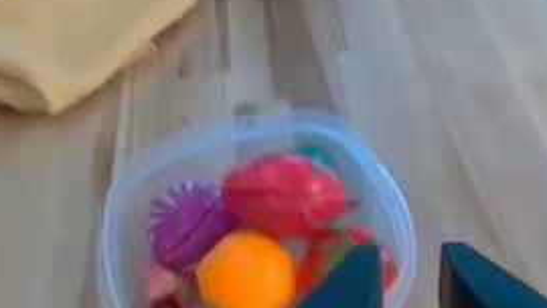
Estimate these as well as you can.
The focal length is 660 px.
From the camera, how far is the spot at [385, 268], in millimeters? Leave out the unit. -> 357
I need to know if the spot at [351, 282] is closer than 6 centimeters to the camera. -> No
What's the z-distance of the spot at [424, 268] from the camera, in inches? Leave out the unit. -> 16
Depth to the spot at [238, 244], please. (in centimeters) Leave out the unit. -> 37
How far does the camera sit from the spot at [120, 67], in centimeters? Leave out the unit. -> 57
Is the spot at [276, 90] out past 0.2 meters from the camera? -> Yes
